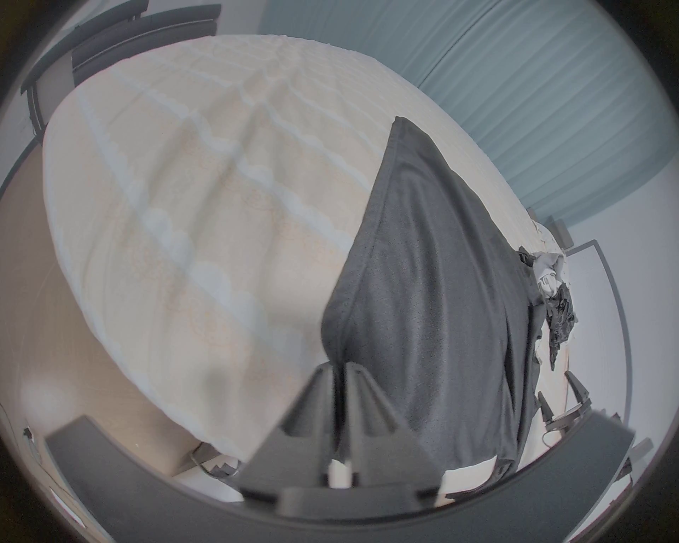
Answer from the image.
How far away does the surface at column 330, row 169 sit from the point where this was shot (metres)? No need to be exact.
0.15m
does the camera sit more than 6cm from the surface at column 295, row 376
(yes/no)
Yes
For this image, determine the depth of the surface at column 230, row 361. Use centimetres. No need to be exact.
8cm
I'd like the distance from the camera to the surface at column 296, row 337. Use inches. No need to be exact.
4in
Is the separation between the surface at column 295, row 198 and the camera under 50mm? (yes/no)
No
